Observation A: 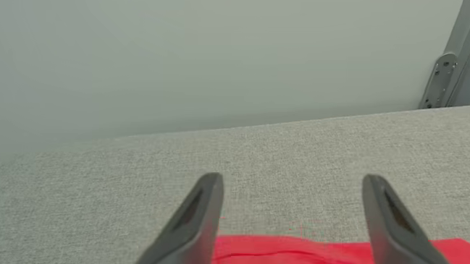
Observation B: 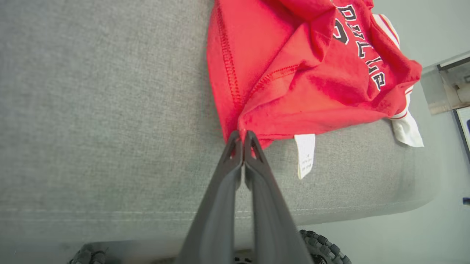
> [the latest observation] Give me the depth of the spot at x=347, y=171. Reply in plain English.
The depth is 21.7 centimeters.
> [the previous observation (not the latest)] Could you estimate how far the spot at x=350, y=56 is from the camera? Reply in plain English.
About 53.5 centimeters.
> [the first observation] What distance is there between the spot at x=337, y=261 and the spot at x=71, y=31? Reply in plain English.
Around 48.5 centimeters.
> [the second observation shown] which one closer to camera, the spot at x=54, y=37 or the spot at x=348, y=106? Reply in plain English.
It looks like the spot at x=54, y=37 is nearer.
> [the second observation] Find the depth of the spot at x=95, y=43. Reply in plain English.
About 10.5 centimeters from the camera.
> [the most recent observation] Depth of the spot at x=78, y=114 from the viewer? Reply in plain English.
Somewhere near 9.9 centimeters.
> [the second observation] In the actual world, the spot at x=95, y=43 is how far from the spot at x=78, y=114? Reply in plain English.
They're about 4.4 centimeters apart.
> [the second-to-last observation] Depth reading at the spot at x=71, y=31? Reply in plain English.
Its depth is about 52.2 centimeters.
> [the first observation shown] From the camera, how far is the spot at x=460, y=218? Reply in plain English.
The depth is 20.3 centimeters.
